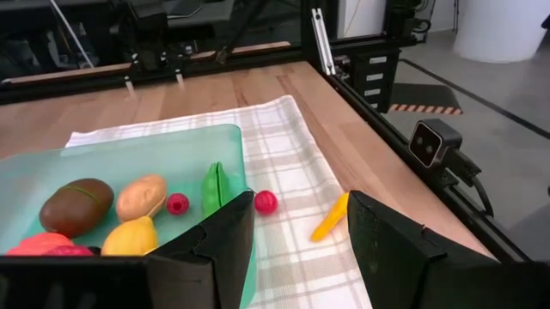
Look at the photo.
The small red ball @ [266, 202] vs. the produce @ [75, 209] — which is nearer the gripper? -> It's the small red ball.
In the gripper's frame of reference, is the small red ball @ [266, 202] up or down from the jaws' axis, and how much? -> Shift 8.8 cm down.
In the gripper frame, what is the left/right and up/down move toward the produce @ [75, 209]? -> It's 20.2 cm left and 8.0 cm down in the gripper's frame.
